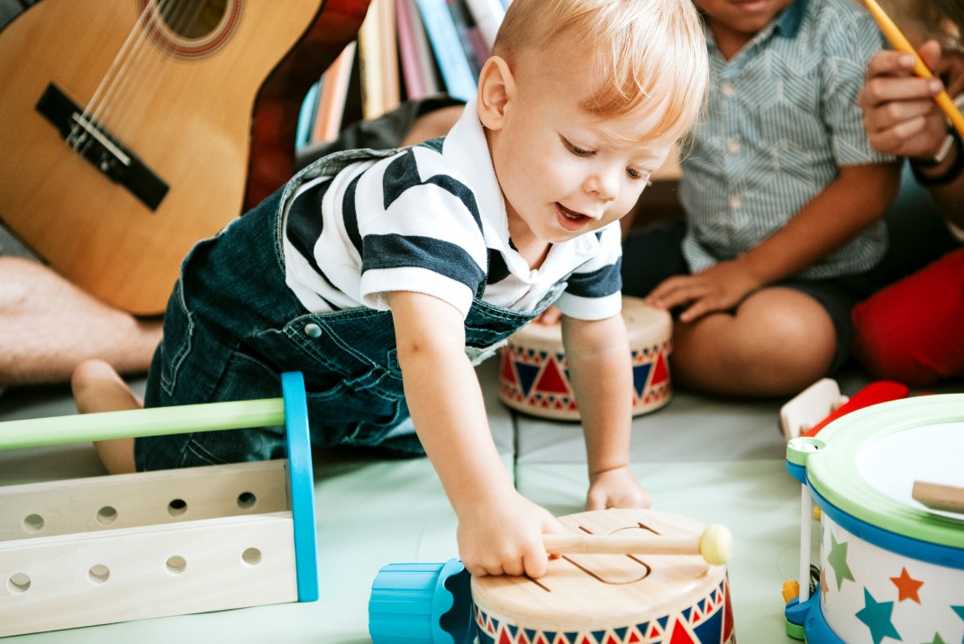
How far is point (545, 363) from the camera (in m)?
1.042
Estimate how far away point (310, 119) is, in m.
1.492
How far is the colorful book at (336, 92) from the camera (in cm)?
148.8
